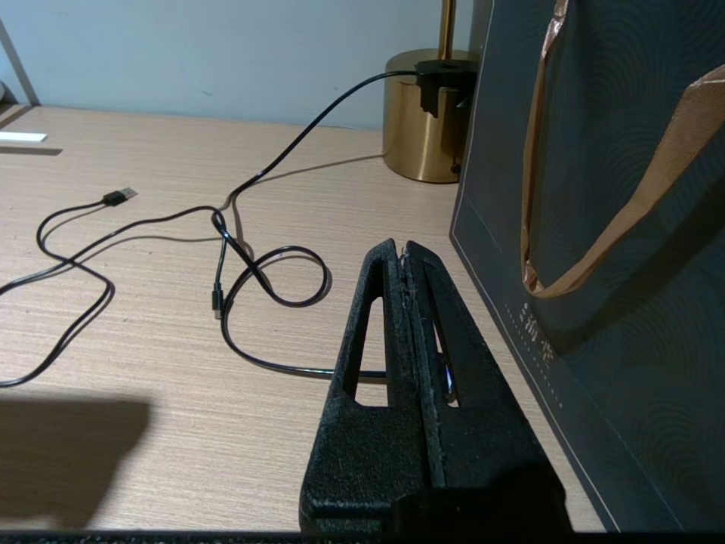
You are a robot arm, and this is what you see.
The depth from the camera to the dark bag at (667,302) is 8.6 inches.
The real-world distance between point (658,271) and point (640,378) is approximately 2.3 inches.
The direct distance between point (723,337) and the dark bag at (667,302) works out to 1.2 inches.
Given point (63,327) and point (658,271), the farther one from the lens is point (63,327).
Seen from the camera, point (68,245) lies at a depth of 18.1 inches.
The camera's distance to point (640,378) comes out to 9.5 inches.
